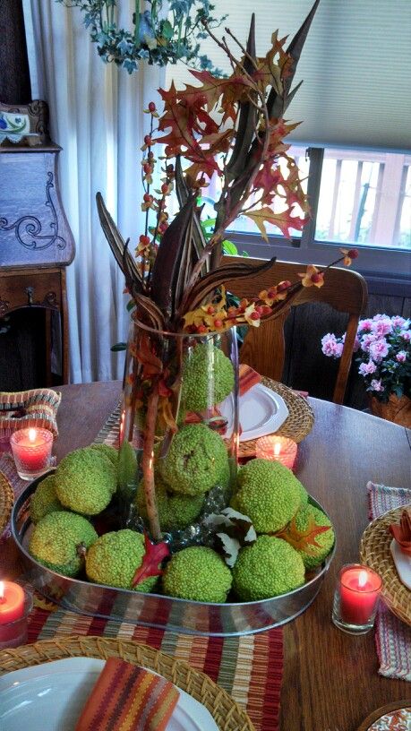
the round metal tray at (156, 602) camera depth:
1.3 m
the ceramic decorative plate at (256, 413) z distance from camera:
1.8 m
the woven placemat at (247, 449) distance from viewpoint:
1.7 m
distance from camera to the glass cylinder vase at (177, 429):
1.3 m
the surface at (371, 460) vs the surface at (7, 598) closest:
the surface at (7, 598)
